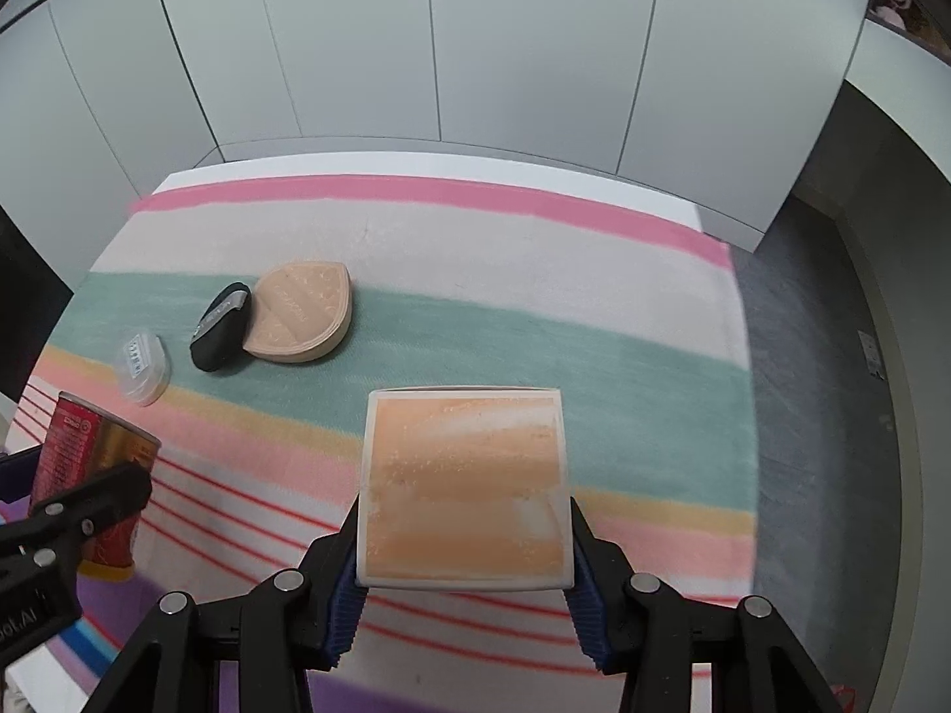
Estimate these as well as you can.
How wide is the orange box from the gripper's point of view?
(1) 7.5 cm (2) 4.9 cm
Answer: (2)
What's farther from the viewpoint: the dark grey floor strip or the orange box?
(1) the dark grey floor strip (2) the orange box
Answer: (1)
